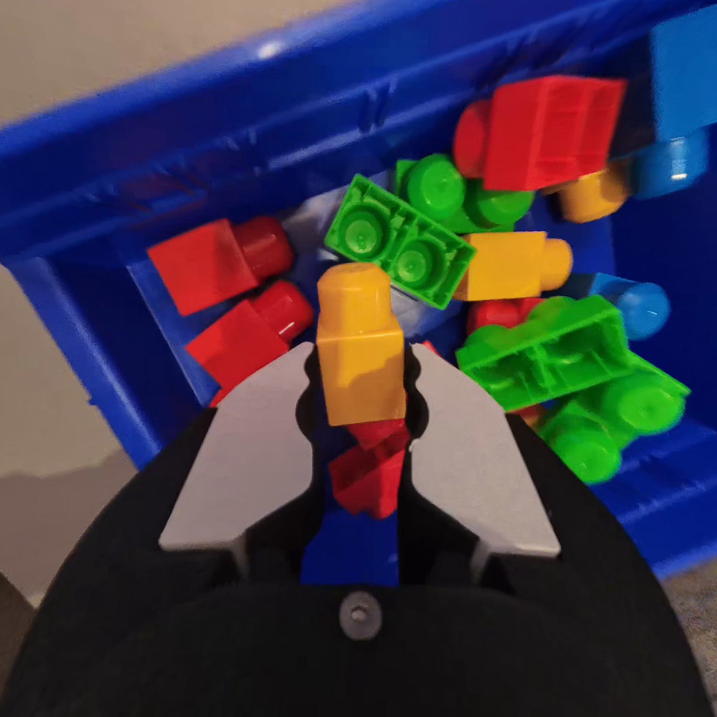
sensor-to-yellow block at column 358, row 345 distance (inches) ... 5
the yellow block at column 358, row 345 to the spot at column 218, row 492 straight line (inches) ... 3
the spot at column 218, row 492 distance from viewpoint (inches) ... 3
the spot at column 569, row 132 vs the spot at column 409, row 663 closest ... spot at column 409, row 663
the spot at column 25, row 569 camera depth (inches) ... 8
